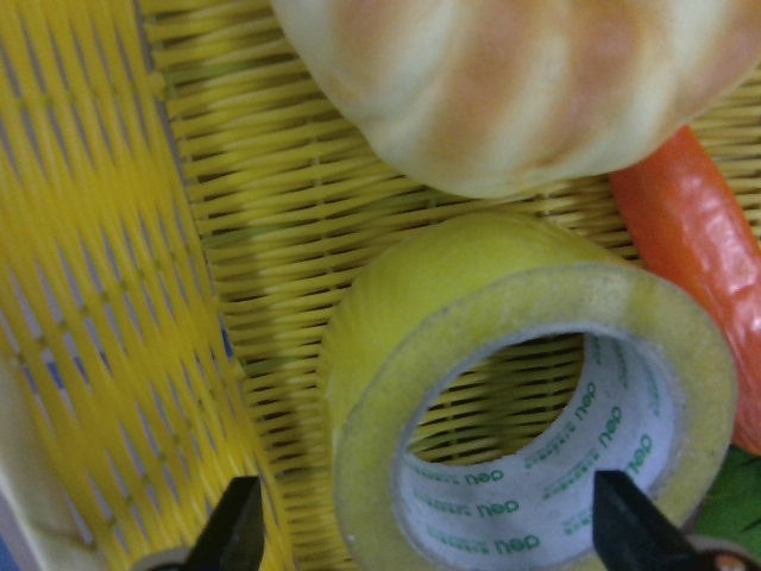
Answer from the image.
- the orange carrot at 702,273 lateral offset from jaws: Right: 79 millimeters
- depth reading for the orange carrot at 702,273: 158 millimeters
